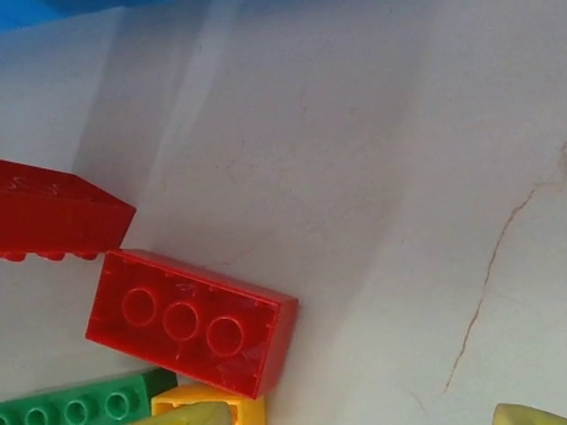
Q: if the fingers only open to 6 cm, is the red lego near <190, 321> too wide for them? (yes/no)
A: No
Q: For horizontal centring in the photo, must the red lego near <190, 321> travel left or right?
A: Right
